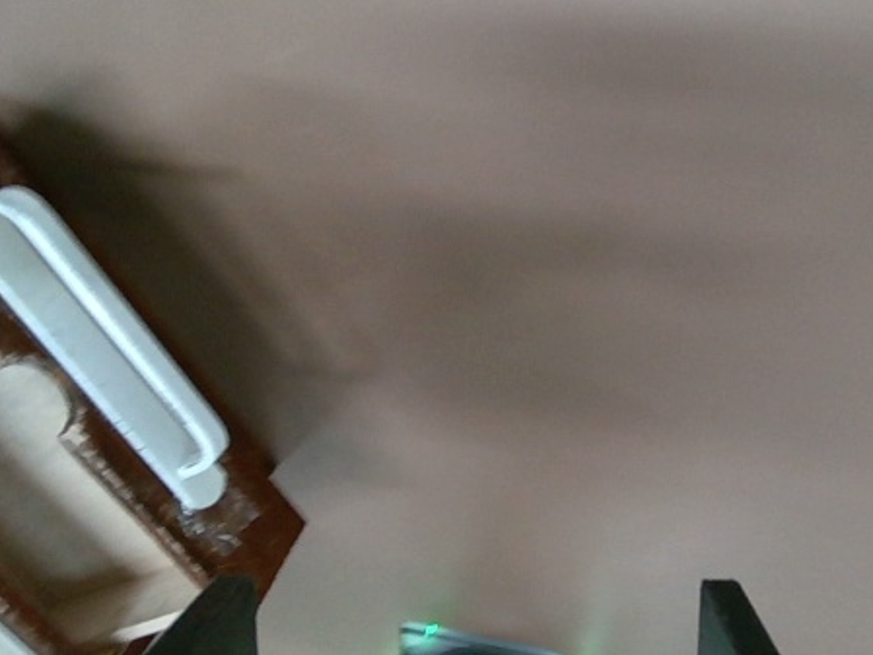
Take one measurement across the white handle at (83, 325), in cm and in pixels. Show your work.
True span ≈ 4.3 cm
Endpoints: (51, 353), (119, 294)
Apparent span = √((119 - 51)² + (353 - 294)²) = 90 px
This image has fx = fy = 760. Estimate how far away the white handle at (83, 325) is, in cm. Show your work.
Distance from the camera = focal length · true span / apparent span = 760 · 4.3 / 90 = 36.3 cm
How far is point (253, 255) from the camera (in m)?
0.53
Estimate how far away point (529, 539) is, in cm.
61.9
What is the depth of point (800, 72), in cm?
39.3
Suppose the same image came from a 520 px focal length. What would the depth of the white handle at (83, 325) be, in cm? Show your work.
Distance from the camera = focal length · true span / apparent span = 520 · 4.3 / 90 = 24.8 cm
